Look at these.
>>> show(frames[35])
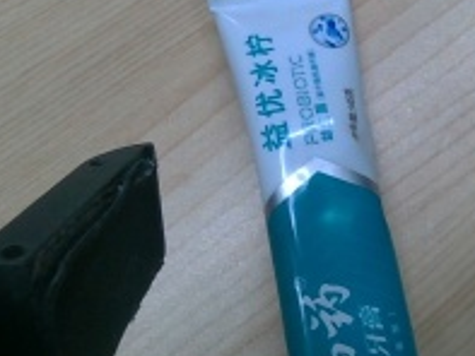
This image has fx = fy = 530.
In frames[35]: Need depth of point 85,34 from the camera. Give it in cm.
19.0 cm.
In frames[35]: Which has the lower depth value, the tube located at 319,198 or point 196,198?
The tube located at 319,198.
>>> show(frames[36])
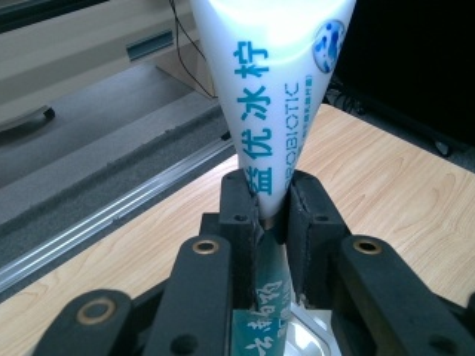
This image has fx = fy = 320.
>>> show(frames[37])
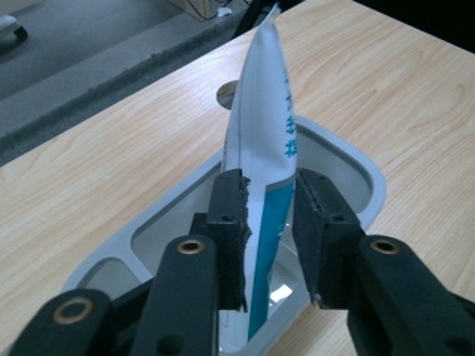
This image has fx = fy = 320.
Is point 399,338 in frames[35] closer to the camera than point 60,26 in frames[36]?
Yes.
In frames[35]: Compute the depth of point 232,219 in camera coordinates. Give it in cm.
16.9 cm.
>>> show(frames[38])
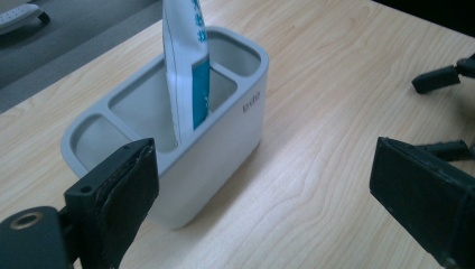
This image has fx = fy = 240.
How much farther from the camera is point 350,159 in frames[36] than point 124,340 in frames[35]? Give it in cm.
29.7 cm.
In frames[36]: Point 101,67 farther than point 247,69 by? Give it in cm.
119.8 cm.
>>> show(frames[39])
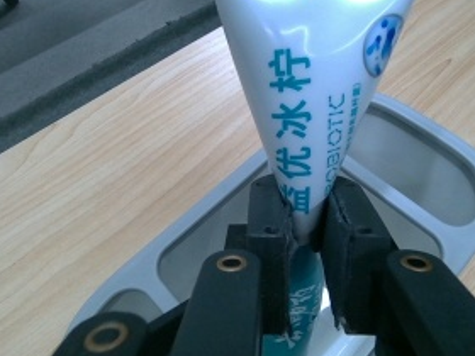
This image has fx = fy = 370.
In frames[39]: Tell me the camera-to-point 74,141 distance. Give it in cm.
30.5 cm.
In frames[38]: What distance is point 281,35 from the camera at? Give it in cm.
36.6 cm.
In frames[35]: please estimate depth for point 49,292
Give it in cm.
6.9 cm.
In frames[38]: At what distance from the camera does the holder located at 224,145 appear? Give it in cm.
19.4 cm.
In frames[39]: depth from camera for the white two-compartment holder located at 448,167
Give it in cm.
13.8 cm.
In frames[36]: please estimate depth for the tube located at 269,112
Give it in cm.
7.5 cm.
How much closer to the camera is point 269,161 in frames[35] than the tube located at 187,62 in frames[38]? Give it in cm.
2.4 cm.
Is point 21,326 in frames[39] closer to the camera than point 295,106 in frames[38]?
Yes.
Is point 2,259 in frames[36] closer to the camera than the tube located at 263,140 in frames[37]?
No.
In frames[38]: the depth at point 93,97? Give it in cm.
32.3 cm.
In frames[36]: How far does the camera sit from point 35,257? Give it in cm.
111.0 cm.
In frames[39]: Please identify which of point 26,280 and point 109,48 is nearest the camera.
Point 26,280.
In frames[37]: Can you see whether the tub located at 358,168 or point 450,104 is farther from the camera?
Point 450,104.
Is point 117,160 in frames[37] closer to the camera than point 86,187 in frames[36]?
Yes.
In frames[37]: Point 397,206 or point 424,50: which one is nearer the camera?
Point 397,206.
